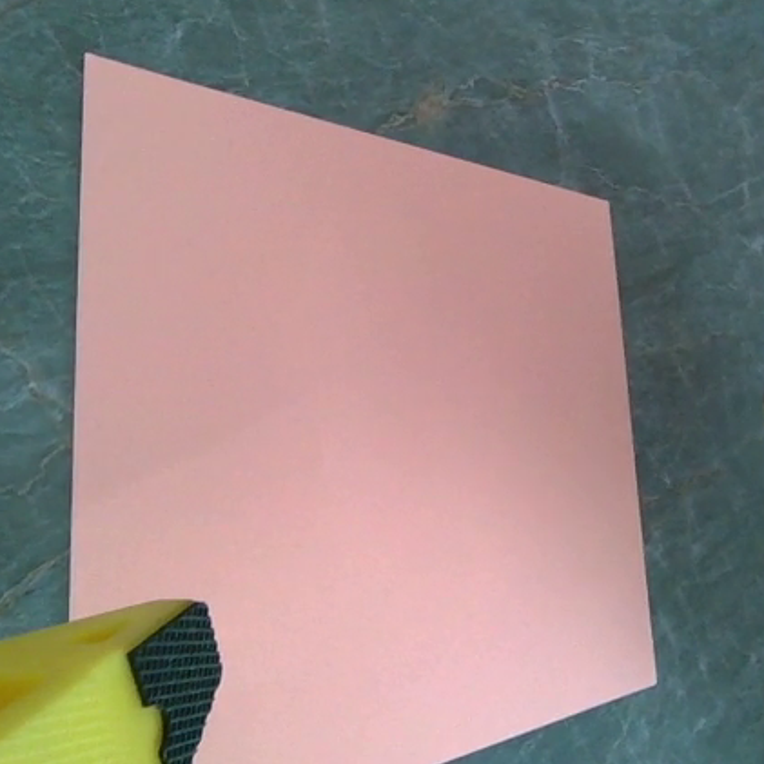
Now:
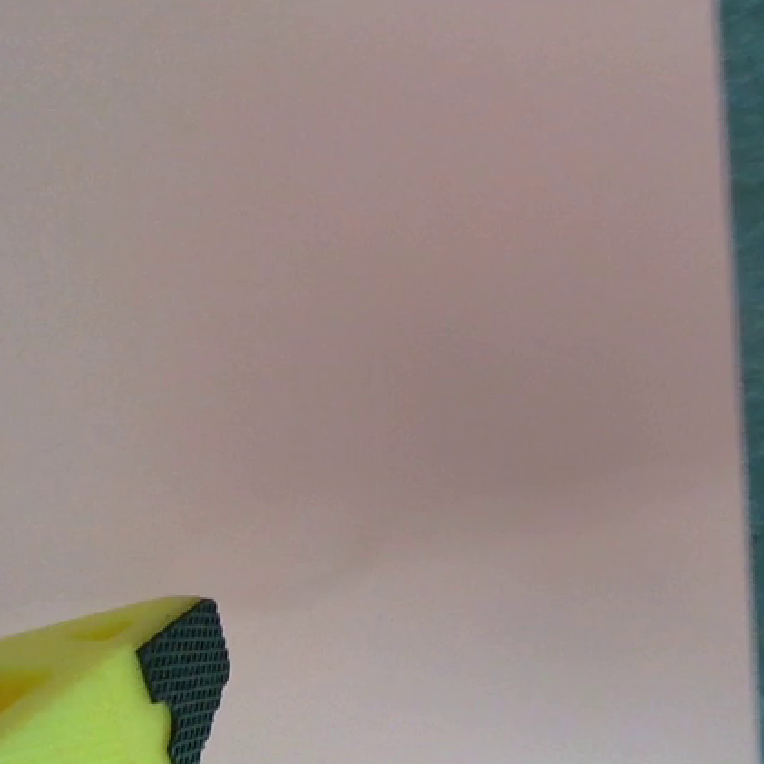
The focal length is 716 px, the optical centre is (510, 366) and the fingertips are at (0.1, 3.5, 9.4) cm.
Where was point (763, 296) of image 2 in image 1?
[632, 337]
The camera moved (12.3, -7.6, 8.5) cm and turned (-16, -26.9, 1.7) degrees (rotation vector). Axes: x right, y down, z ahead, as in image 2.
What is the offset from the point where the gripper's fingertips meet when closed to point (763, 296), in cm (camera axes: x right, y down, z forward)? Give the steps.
Same point in image 1: (632, 337)
Lens distortion: small
Corrected for the turn = (632, 337) rotated by (16, 26.9, -1.7) degrees = (1061, 81)
Disparity in x = 1061 − 763 = 298 px
Pixels from centre = 1061 − 510 = 551 px
Depth = (focal length × move right − pixels from centre × move ahead) / disparity = (716 × 12.3 − 551 × 8.5) / 298 = (8806.8 − 4683.5) / 298 = 4123.3 / 298 = 13.8 cm
Right of the camera = (x − centre x) × depth / focal length = (763 − 510) × 13.8 / 716 = 4.9 cm
Down from the camera = (y − centre y) × depth / focal length = (296 − 366) × 13.8 / 716 = -1.3 cm
From the fingertips = (right, down, depth) − fingertips = (4.9, -1.3, 13.8) − (0.1, 3.5, 9.4) = (4.8, -4.8, 4.4) cm
Is that point where the fingertips would close? no
